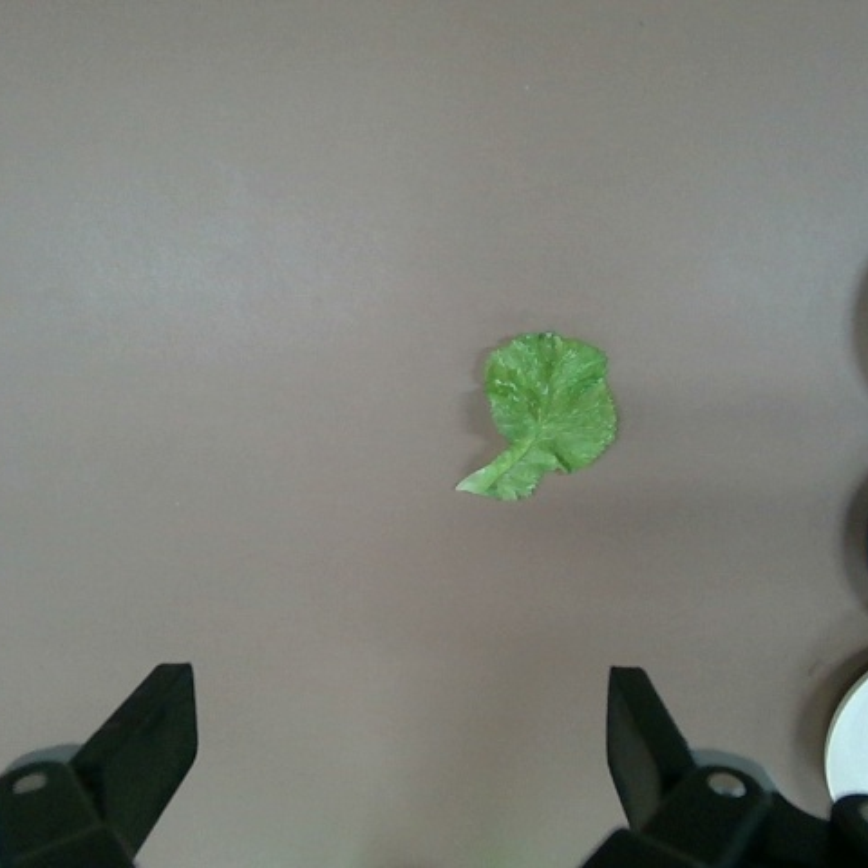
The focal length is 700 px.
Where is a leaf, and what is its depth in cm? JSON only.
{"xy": [554, 411], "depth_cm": 60.9}
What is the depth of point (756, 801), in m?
0.101
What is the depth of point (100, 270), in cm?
59.7
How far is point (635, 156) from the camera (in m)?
0.590
